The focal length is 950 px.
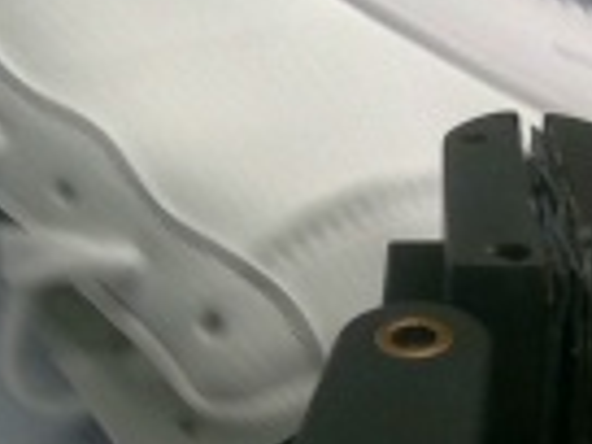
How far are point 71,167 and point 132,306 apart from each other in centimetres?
2.3

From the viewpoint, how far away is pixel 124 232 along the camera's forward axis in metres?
0.147

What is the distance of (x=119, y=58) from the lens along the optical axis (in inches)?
6.07

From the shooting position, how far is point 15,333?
17.9cm

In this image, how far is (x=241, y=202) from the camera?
0.144 m

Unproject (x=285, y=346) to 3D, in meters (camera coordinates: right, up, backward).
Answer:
(-0.001, -0.018, -0.137)

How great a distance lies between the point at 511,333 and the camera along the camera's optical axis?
84 millimetres

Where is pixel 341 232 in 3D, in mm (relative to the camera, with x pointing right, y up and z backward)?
(7, -2, -142)

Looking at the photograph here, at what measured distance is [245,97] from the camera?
0.153 meters

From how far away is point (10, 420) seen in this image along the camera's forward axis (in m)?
0.202

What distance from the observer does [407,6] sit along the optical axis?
167 millimetres

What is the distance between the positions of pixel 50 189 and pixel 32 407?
0.183 ft

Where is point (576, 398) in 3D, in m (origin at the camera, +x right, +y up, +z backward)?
(0.026, -0.017, -0.086)

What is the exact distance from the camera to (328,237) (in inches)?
5.59

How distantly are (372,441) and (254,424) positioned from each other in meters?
0.075
